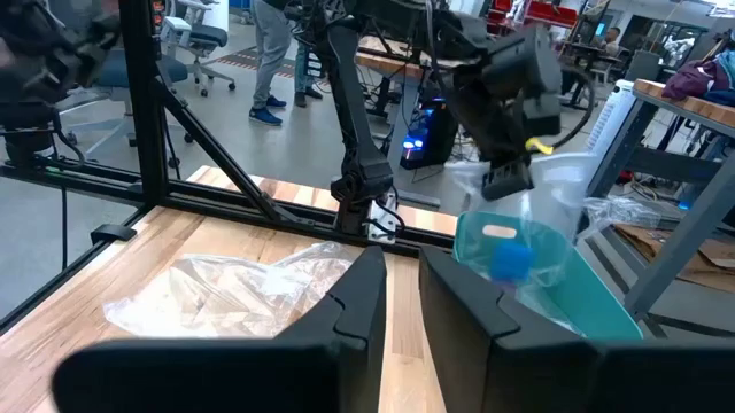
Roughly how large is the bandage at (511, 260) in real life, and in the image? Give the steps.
Actual span ≈ 7.9 cm
Endpoints: (507, 283), (516, 238)
Apparent span = √((516 − 507)² + (283 − 238)²) = 46 px
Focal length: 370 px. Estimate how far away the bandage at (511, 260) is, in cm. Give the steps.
Depth = focal length × actual span ÷ apparent span = 370 × 7.9 ÷ 46 = 63.5 cm
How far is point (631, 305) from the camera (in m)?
1.491
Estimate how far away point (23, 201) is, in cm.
172.5
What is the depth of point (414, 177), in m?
2.901
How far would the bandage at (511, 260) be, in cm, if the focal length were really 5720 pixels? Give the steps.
Depth = focal length × actual span ÷ apparent span = 5720 × 7.9 ÷ 46 = 982.3 cm
